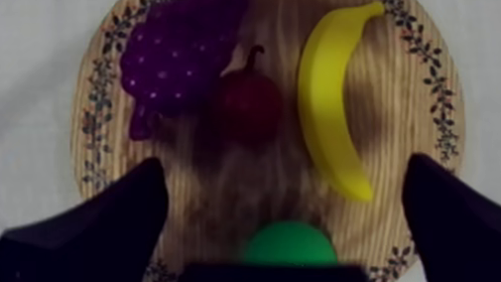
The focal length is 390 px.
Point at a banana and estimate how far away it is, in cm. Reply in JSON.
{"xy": [330, 100], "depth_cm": 25.3}
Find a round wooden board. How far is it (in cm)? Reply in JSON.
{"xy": [440, 80], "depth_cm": 29.6}
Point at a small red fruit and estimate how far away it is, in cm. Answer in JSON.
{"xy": [248, 105], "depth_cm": 23.6}
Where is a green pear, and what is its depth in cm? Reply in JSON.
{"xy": [289, 247], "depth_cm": 22.9}
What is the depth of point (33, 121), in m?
0.246
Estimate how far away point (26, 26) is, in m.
0.244
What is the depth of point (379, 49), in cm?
29.2
